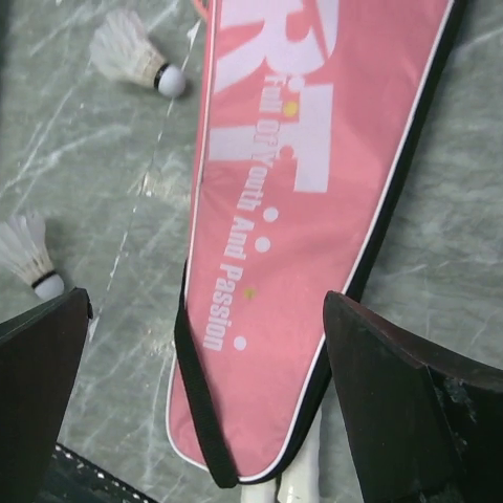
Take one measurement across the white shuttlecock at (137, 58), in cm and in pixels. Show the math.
Actual size ≈ 5.1 cm
Edges: (111, 79), (153, 46)
Apparent size = √((153 - 111)² + (79 - 46)²) = 53 px
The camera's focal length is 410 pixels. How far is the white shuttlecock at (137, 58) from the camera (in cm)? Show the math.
Distance = focal length × actual size / apparent size = 410 × 5.1 / 53 = 39.5 cm
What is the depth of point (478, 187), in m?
0.31
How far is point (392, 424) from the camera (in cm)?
9.0
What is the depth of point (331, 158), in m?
0.31
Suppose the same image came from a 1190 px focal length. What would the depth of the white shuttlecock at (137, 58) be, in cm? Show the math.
Distance = focal length × actual size / apparent size = 1190 × 5.1 / 53 = 114.5 cm
